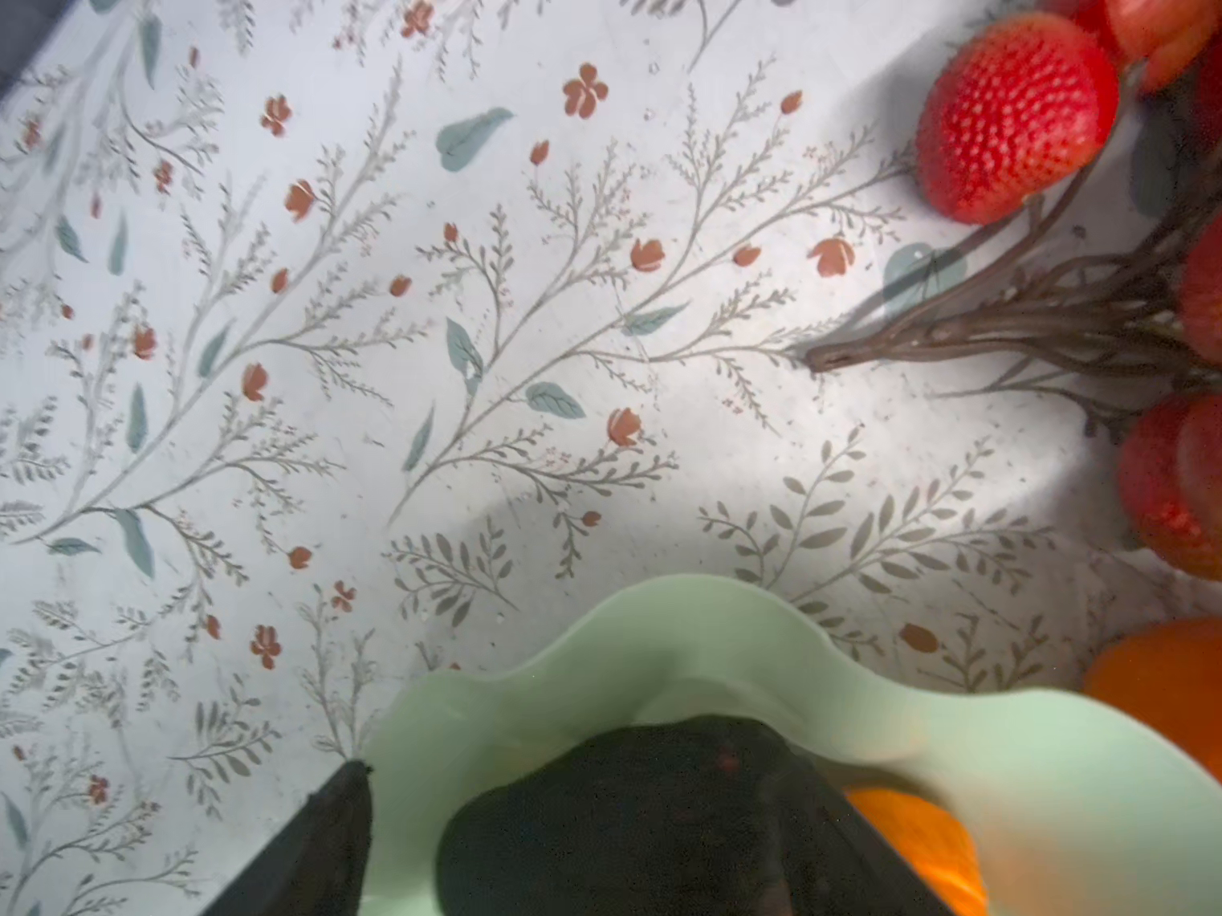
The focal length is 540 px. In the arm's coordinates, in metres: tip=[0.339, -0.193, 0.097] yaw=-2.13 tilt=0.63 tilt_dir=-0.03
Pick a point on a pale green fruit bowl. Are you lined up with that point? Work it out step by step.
Pale green fruit bowl: at (1130, 865)
Where the gripper would land if lowered vertically: (658, 669)
Offset right in the image ~ 0.093 m
Offset up in the image ~ -0.014 m
Image right, in the arm's axes = (cos(yaw), sin(yaw)) = (cos(-2.13), sin(-2.13)) = (-0.531, -0.848)
Image up, in the arm's axes = (-sin(yaw), cos(yaw)) = (0.848, -0.531)
Move = offset right * image right + offset up * image up = 0.093 * (-0.531, -0.848) + (-0.014) * (0.848, -0.531) = (-0.061, -0.071) m
Goal = tip + move = (0.339, -0.193) + (-0.061, -0.071) = (0.278, -0.264) m
Distance to move = sqrt((-0.061)**2 + (-0.071)**2) = 0.094 m
Lined up (within 0.02 m)? 0.094 >= 0.02, so no
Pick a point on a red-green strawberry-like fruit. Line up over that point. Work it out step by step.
Red-green strawberry-like fruit: at (1018, 115)
Where the gripper would land if lowered vertically: (658, 669)
Offset right in the image ~ 0.088 m
Offset up in the image ~ 0.126 m
Image right, in the arm's axes = (cos(yaw), sin(yaw)) = (cos(-2.13), sin(-2.13)) = (-0.531, -0.848)
Image up, in the arm's axes = (-sin(yaw), cos(yaw)) = (0.848, -0.531)
Move = offset right * image right + offset up * image up = 0.088 * (-0.531, -0.848) + 0.126 * (0.848, -0.531) = (0.060, -0.142) m
Goal = tip + move = (0.339, -0.193) + (0.060, -0.142) = (0.399, -0.335) m
Distance to move = sqrt(0.060**2 + (-0.142)**2) = 0.154 m
Lined up before moving (within 0.02 m)? 0.154 >= 0.02, so no
